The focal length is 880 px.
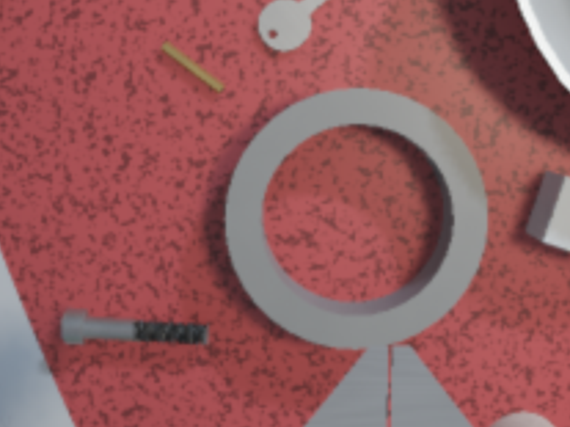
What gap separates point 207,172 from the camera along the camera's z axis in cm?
36.2

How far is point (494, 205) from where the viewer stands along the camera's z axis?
363 millimetres

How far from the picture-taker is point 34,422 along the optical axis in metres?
0.378

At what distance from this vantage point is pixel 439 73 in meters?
0.356

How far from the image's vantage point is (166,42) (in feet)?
1.155

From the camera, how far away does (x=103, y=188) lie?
0.363 meters

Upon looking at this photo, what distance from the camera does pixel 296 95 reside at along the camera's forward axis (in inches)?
14.09

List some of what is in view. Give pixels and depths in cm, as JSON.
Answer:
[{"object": "key", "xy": [296, 15], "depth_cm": 35.0}, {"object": "bolt", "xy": [130, 329], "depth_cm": 35.9}]
